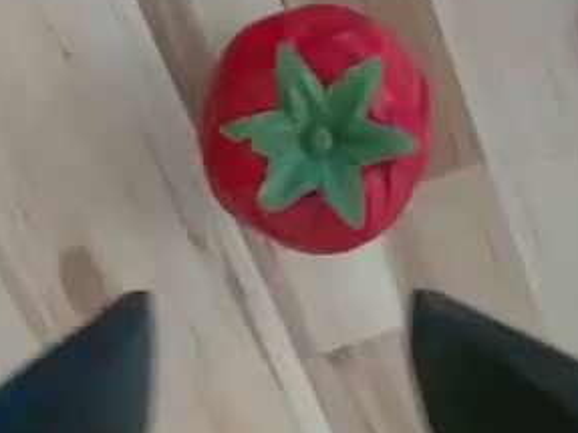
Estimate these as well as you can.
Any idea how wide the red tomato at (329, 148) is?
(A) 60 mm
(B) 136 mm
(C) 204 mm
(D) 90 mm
A
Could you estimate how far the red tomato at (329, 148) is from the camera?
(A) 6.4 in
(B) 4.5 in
A
